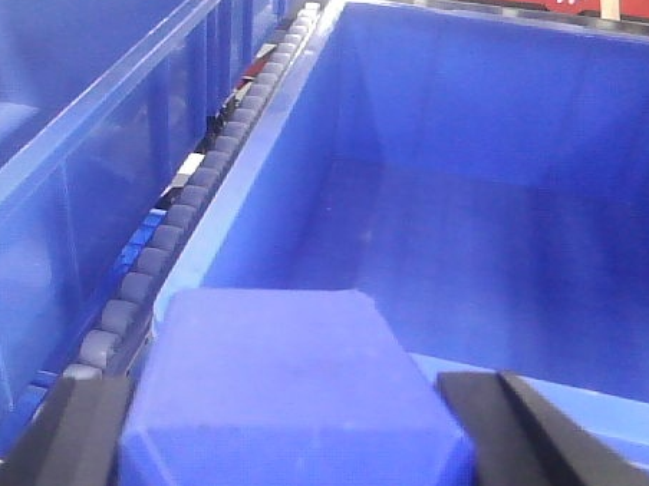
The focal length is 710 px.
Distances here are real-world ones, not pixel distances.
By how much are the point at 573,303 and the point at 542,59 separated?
231mm

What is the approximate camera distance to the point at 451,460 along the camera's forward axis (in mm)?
77

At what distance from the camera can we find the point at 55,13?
2.400ft

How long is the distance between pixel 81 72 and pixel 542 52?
1.547ft

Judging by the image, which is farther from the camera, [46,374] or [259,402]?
[46,374]

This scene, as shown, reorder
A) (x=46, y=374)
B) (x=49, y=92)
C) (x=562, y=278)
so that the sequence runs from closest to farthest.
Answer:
1. (x=46, y=374)
2. (x=562, y=278)
3. (x=49, y=92)

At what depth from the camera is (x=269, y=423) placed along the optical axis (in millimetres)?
76

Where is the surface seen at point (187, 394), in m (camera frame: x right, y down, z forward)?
(-0.016, 0.017, 0.081)

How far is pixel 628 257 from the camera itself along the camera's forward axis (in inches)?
25.65

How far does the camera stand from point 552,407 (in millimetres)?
97

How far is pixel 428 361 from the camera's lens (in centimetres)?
30.7

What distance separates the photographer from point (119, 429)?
3.58 inches

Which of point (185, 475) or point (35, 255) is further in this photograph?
point (35, 255)

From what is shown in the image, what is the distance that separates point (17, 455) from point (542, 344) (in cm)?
50.9

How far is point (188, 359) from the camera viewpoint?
89 millimetres

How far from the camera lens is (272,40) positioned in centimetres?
95.9

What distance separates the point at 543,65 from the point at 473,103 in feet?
0.238

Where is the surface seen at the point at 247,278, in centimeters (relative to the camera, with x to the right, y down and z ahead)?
(-4.9, 2.3, 45.2)

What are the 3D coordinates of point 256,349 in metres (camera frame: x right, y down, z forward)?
(-0.009, 0.014, 0.092)

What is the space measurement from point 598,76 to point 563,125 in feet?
0.181

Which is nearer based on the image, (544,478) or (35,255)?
(544,478)

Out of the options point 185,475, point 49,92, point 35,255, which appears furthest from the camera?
point 49,92

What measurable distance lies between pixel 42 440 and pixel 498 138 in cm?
67.3
